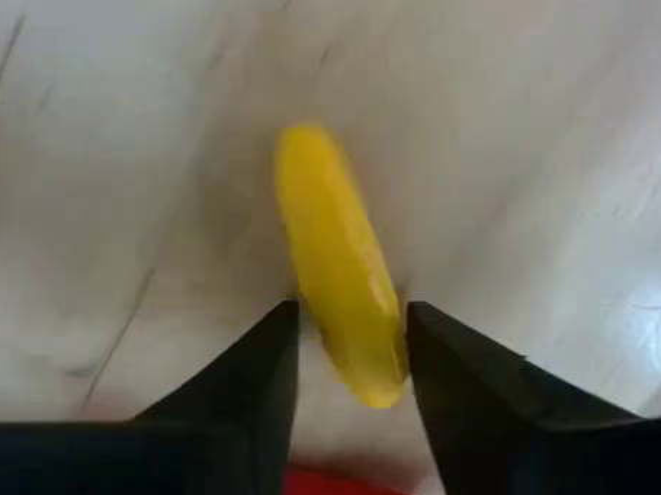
pixel column 302, row 462 z-depth (inches)	4.8
pixel column 313, row 455 z-depth (inches)	4.8
sensor-to-pixel column 520, row 341 distance (inches)	4.7
pixel column 407, row 140 distance to camera (inches)	3.9
pixel column 189, row 362 z distance from camera (inches)	4.3
